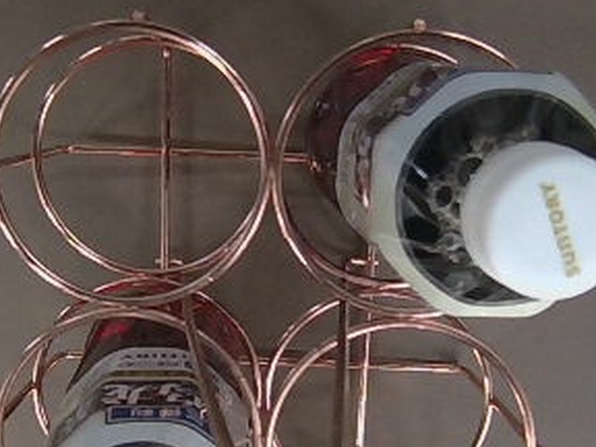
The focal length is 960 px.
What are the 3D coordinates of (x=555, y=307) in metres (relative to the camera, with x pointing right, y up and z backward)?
(0.109, -0.036, -0.412)

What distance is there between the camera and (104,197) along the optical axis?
0.413 m

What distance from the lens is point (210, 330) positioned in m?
0.390

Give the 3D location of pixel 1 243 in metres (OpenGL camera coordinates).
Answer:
(-0.130, -0.009, -0.417)

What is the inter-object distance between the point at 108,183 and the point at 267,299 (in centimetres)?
8.5

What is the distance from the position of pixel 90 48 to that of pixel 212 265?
10.5 centimetres

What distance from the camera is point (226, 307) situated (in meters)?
0.417

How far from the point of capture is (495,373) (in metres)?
0.417

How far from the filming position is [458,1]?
0.398 metres

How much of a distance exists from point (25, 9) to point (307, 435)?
0.717ft

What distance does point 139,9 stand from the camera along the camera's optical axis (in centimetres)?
40.3

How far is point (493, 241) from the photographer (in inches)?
7.78

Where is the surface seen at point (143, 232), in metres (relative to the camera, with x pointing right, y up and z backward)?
(-0.067, -0.004, -0.414)

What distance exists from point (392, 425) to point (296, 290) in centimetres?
7.3

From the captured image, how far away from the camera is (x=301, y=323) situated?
1.360 ft

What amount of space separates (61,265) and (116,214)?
0.113ft

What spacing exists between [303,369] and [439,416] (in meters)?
0.063

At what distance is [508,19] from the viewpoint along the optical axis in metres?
0.398
